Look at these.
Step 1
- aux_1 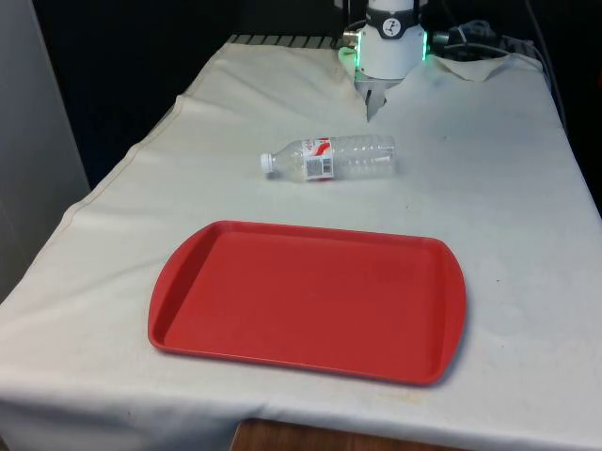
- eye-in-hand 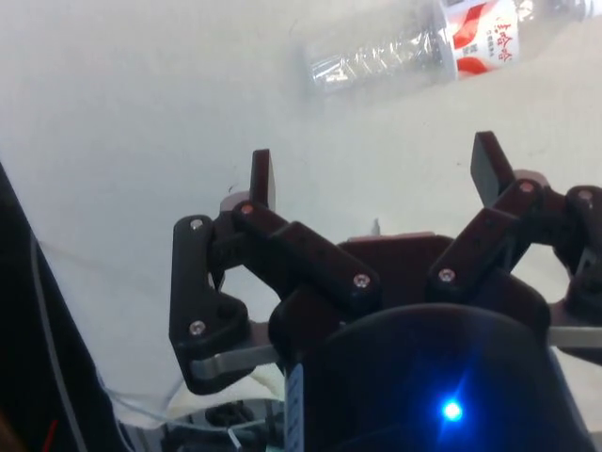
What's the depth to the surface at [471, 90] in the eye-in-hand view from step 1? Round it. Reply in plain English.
51 cm.
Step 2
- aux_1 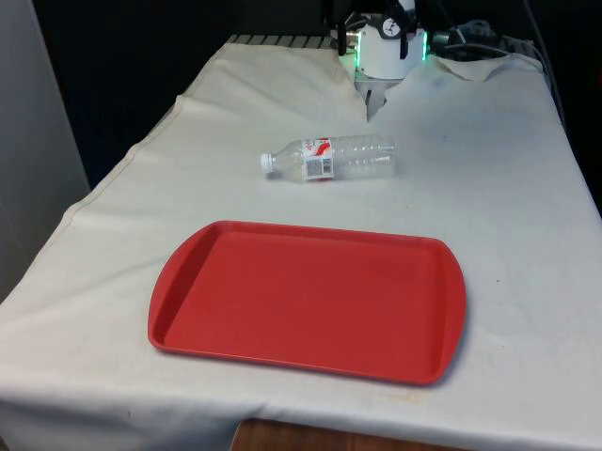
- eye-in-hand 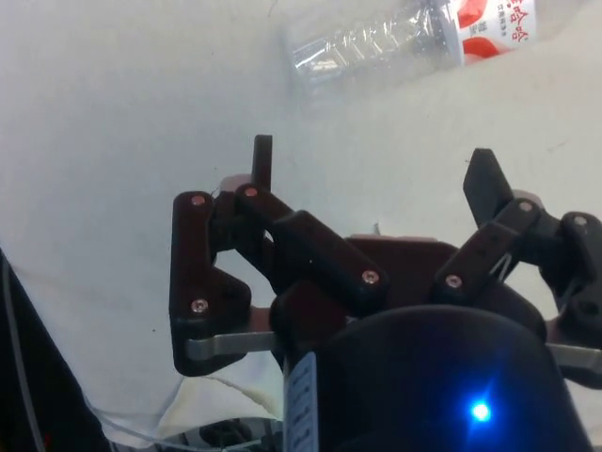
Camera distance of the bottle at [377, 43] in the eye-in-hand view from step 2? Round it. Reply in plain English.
The camera is 43 cm from the bottle at [377, 43] in the eye-in-hand view from step 2.
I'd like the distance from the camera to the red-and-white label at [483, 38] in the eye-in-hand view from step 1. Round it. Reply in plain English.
42 cm or so.
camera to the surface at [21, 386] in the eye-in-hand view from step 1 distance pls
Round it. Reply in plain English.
Depth: 106 cm.
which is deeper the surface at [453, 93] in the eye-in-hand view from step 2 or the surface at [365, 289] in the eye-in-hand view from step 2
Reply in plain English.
That would be the surface at [453, 93] in the eye-in-hand view from step 2.
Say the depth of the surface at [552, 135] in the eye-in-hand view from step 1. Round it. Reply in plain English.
Somewhere near 54 cm.
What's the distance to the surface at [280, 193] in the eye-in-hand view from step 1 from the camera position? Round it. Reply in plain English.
Close to 59 cm.
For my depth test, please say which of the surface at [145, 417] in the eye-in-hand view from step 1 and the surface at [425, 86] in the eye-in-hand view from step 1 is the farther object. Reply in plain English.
The surface at [145, 417] in the eye-in-hand view from step 1 is further.
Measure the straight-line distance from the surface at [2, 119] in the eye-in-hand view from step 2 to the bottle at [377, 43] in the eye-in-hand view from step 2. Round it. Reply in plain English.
Looks like 31 cm.
